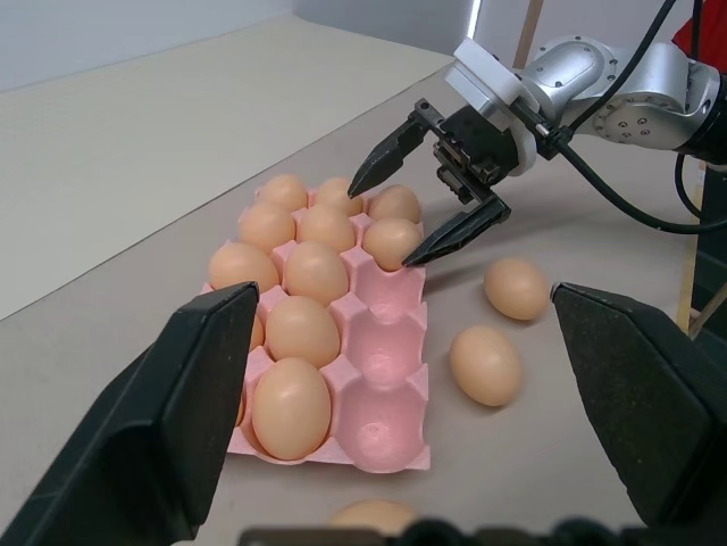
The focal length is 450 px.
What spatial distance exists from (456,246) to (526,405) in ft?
0.35

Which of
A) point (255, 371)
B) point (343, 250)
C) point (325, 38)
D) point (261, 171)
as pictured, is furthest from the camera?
point (325, 38)

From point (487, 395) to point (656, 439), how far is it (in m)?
0.18

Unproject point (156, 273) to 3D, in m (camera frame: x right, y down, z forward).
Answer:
(-0.148, -0.001, 0.319)

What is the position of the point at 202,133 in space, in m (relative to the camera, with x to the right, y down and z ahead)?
(-0.177, -0.156, 0.491)

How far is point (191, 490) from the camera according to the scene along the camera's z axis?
2.63 inches

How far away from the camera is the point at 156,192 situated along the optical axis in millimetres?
396

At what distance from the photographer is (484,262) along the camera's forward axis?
0.35 meters

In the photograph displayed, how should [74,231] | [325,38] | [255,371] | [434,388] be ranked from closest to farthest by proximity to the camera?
1. [255,371]
2. [434,388]
3. [74,231]
4. [325,38]

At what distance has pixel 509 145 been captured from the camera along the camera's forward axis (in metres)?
0.30

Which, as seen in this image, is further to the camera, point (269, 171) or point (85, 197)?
point (269, 171)

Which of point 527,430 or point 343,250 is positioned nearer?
point 527,430

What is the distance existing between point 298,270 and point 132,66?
0.56 metres

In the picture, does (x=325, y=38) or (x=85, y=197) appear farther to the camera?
(x=325, y=38)

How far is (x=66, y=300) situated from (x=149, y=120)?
0.30 metres

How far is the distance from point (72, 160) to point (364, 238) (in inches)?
12.46

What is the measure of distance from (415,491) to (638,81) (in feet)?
0.93

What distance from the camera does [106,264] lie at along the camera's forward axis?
1.055ft

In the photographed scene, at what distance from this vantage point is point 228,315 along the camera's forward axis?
83 millimetres

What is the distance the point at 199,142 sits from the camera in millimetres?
474

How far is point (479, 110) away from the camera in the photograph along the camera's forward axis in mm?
260

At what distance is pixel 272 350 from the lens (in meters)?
0.24

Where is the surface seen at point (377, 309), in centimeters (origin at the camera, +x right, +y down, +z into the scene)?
(1.0, 2.3, 29.5)
